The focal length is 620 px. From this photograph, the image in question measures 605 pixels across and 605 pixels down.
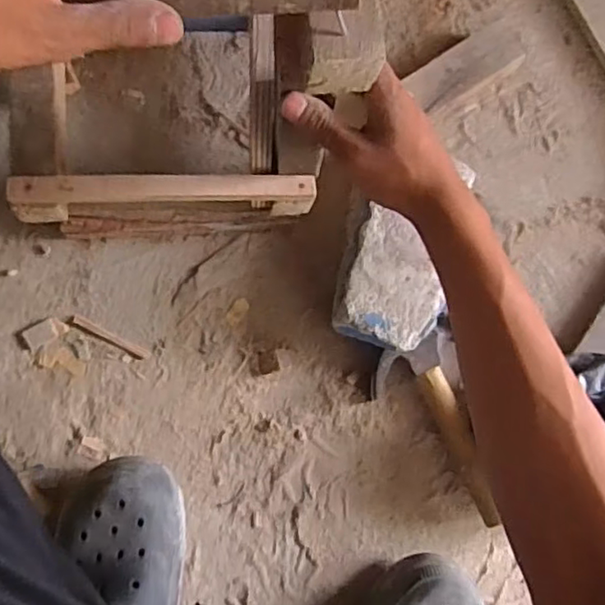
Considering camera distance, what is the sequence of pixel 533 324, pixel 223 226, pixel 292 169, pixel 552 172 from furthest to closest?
pixel 552 172
pixel 223 226
pixel 292 169
pixel 533 324

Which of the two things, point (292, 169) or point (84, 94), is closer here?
point (292, 169)

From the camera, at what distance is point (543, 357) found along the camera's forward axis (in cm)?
36.7

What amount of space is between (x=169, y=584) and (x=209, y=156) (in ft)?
1.410

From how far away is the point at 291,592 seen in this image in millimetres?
616

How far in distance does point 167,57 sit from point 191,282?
255 mm

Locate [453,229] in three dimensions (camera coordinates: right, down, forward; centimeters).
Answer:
(9.5, -4.6, 39.0)

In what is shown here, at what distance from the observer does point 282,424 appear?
2.102 ft

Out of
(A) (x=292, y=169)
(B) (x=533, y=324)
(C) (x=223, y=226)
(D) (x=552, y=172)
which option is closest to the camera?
(B) (x=533, y=324)

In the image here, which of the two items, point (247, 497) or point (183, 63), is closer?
point (247, 497)

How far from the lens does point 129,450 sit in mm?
624

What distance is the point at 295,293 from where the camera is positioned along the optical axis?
2.169 feet

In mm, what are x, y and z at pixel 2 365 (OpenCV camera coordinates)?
(-303, 64, 627)

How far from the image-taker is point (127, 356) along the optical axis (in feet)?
2.097

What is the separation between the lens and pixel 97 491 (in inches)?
22.03

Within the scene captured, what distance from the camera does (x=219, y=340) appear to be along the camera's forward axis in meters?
0.648

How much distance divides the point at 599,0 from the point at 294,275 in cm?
48.6

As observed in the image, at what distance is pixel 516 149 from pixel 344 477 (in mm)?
418

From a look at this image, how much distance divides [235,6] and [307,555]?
1.678 ft

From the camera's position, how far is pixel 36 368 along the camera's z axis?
2.064ft

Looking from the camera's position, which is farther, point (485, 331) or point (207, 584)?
point (207, 584)

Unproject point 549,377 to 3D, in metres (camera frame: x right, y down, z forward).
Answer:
(0.145, 0.044, 0.362)

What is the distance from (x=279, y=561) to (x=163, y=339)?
0.253 m
